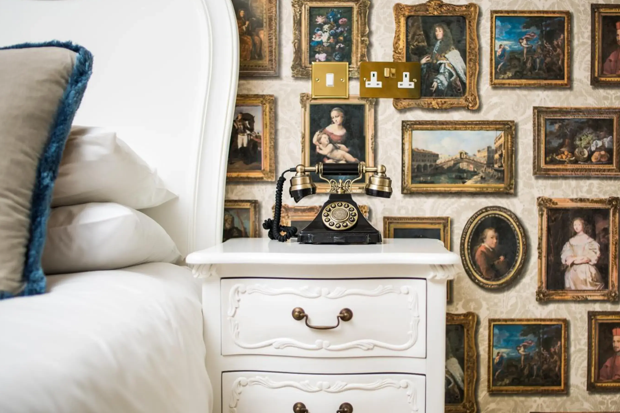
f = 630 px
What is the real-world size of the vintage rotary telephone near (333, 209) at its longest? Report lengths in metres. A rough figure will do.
0.3
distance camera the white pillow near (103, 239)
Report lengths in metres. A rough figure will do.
1.2
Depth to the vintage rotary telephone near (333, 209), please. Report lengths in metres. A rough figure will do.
1.4
